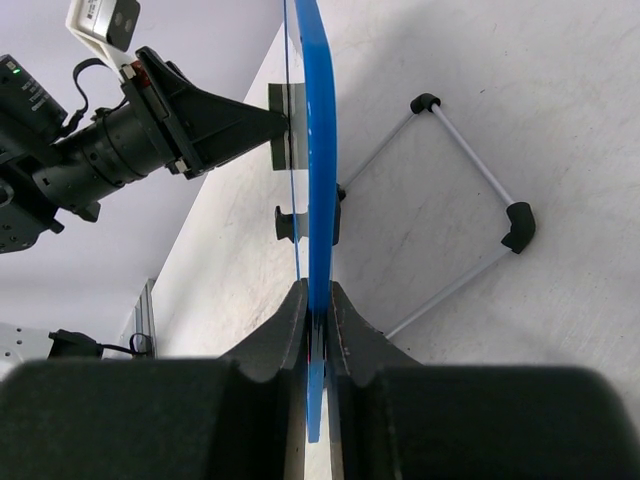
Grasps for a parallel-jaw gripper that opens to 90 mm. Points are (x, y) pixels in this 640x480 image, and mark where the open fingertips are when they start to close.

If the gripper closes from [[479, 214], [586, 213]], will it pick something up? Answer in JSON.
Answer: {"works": true}

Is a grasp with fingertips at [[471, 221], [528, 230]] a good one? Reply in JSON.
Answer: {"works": false, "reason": "slips"}

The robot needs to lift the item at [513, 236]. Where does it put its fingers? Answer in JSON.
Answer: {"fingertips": [[478, 214], [585, 225]]}

